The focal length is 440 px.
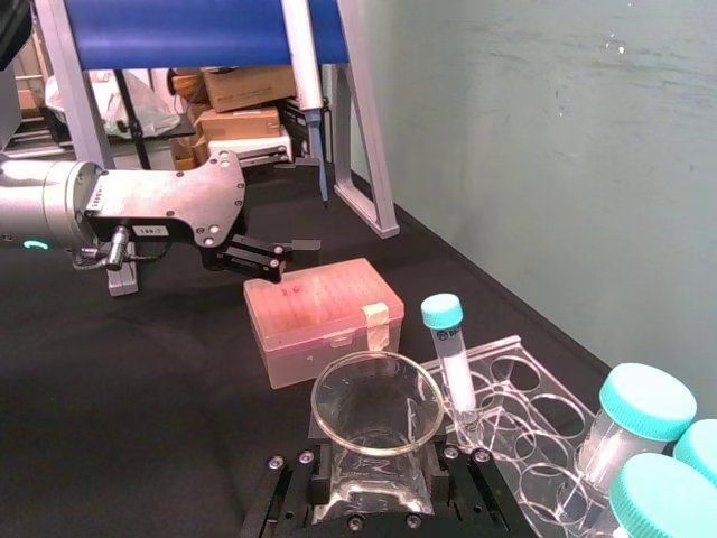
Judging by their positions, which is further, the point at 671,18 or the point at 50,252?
the point at 671,18

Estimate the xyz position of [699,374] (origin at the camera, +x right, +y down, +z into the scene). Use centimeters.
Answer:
(52.6, 16.0, 67.0)

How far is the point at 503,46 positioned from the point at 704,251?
20.62 inches

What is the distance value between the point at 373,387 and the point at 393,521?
63mm

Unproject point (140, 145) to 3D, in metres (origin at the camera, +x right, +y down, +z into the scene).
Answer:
(-0.521, -0.302, 1.056)

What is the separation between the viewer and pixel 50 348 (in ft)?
1.255

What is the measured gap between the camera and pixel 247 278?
1.570ft

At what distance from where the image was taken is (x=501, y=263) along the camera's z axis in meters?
1.026

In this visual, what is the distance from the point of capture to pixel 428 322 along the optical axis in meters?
0.240

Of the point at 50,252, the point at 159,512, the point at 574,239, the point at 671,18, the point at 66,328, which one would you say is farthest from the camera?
the point at 574,239

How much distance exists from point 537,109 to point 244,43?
60.2cm

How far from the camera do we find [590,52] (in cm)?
70.4

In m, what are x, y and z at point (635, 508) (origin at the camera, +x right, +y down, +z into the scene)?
(0.094, 0.080, 0.148)

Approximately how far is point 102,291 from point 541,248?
2.575 feet

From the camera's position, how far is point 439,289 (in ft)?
1.543

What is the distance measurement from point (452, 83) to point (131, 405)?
0.969m

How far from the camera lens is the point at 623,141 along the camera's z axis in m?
0.689

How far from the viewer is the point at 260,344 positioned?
355mm

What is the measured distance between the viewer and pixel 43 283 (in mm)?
466

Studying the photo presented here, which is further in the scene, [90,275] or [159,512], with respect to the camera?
[90,275]

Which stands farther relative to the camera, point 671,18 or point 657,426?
point 671,18

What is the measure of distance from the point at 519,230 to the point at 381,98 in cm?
65.1

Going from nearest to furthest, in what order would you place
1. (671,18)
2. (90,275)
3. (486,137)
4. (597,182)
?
(90,275) < (671,18) < (597,182) < (486,137)
